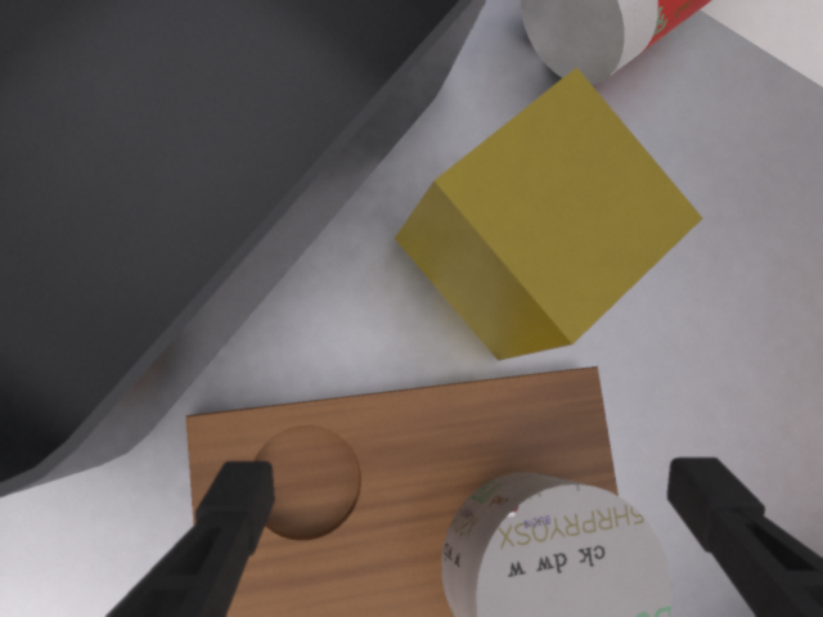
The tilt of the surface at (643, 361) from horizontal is 0 deg.
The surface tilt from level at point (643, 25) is 52 deg.
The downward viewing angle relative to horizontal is 75 deg.
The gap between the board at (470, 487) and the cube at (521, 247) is 0.2 inches.
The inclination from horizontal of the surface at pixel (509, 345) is 90 deg.
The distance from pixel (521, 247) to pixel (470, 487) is 2.8 inches.
